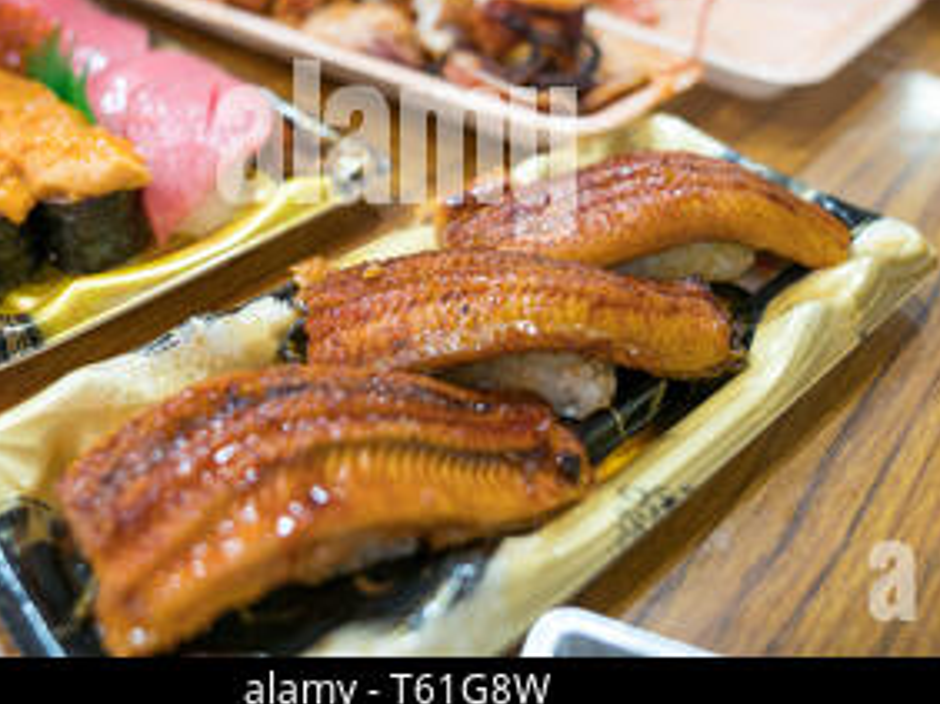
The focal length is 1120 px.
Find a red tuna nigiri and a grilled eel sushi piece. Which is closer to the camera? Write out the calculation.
Red tuna nigiri: pixel (181, 131), depth ≈ 29.8 cm
Grilled eel sushi piece: pixel (298, 488), depth ≈ 19.7 cm
Comparison: 19.7 < 29.8
Closer to the camera: grilled eel sushi piece
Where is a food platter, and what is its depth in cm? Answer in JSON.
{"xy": [461, 578], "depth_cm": 19.9}
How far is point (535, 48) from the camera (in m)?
0.359
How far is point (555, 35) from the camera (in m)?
0.361
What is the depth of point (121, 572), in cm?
19.1
